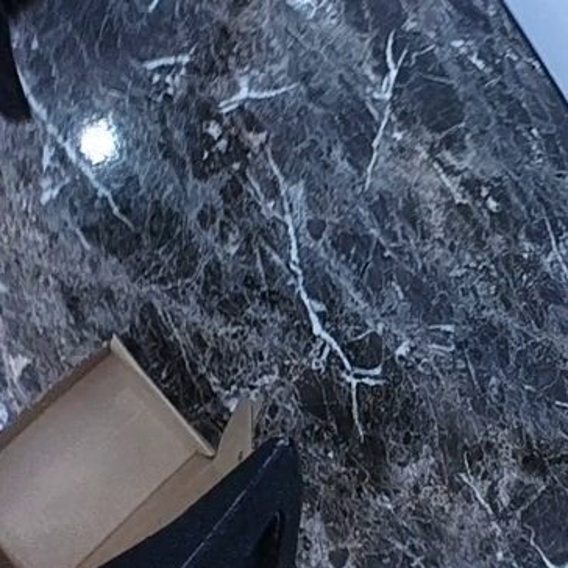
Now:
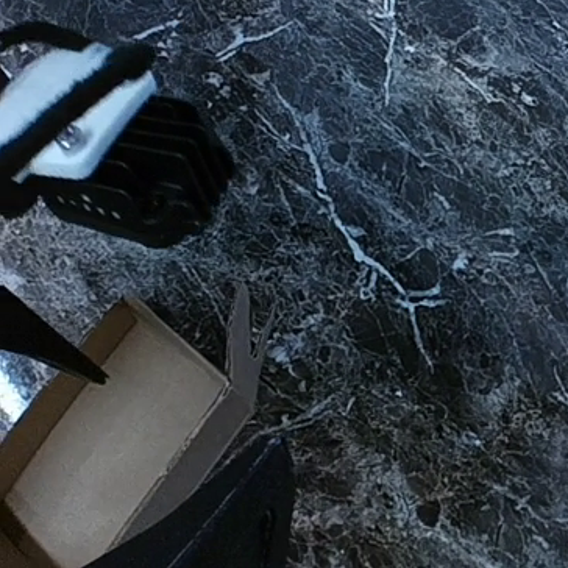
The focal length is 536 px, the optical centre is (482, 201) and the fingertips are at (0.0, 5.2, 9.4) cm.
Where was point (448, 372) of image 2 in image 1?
[375, 443]
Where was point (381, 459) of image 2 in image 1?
[306, 508]
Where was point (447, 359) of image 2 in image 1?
[376, 432]
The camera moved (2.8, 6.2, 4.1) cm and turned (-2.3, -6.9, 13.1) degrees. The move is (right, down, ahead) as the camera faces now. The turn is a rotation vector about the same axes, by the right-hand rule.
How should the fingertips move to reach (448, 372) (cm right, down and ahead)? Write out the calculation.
Match in image 1: (375, 443)
Lens distortion: too large to triangulate
Depth by eye ~ 33.3 cm
Right of the camera ~ -2.2 cm
Down from the camera ~ 11.0 cm
Offset = (right, down, depth) - fingertips = (-2.2, 11.0, 33.3) - (0.0, 5.2, 9.4) = (-2.2, 5.8, 23.9) cm
Is that point where the fingertips would close? no
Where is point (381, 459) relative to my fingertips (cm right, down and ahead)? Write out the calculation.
Match in image 1: (306, 508)
Lens distortion: too large to triangulate
Depth by eye ~ 29.4 cm
Right of the camera ~ -6.1 cm
Down from the camera ~ 15.6 cm
Offset = (right, down, depth) - fingertips = (-6.1, 15.6, 29.4) - (0.0, 5.2, 9.4) = (-6.1, 10.4, 20.0) cm
Is that point where the fingertips would close? no
